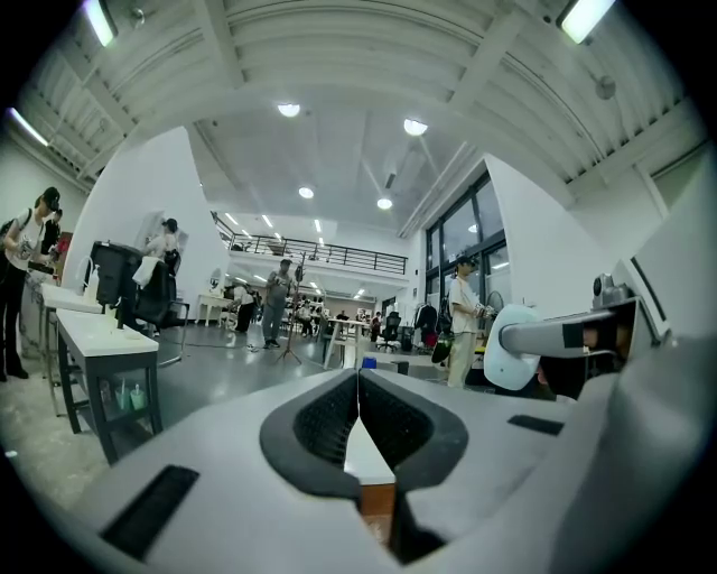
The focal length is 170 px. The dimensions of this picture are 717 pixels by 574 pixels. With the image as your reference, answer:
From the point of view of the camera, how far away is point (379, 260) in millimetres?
6922

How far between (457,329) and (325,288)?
19.789ft

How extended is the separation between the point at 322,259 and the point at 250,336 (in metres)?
4.082

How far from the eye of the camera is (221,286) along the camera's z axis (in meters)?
4.337

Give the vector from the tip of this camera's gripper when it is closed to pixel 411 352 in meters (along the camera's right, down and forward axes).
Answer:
(1.568, 1.832, 4.590)

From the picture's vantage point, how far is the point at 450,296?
175.3 cm

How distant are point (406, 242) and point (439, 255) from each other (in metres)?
2.095

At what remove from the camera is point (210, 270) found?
3657 mm

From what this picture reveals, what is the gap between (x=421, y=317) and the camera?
15.983 feet

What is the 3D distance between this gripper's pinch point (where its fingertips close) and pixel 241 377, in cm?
222.9

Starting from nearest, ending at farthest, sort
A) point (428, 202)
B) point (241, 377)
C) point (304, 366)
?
point (241, 377)
point (304, 366)
point (428, 202)

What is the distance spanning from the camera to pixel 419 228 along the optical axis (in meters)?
6.303

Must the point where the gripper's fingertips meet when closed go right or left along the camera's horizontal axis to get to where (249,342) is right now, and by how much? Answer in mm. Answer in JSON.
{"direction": "left", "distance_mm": 2260}

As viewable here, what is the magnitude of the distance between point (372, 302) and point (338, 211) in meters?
3.926

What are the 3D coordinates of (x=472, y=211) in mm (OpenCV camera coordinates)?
(3245, -2210, 4053)

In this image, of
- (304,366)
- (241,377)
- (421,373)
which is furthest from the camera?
(421,373)

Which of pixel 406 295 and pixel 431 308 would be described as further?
pixel 406 295

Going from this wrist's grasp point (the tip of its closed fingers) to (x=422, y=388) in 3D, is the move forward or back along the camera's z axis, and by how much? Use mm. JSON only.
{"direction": "back", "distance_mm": 38}

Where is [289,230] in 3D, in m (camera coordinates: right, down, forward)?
(-2.836, -2.417, 6.521)

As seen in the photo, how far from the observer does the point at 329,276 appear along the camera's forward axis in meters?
6.635

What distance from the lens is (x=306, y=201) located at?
5800 mm

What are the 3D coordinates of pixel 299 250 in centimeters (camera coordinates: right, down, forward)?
(-236.3, -154.4, 654.7)

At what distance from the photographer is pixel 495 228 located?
3243 millimetres

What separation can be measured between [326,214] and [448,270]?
5.012 metres

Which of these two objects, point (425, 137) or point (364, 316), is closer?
point (425, 137)

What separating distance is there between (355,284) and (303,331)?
9.123 ft

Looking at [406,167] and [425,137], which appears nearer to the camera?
[425,137]
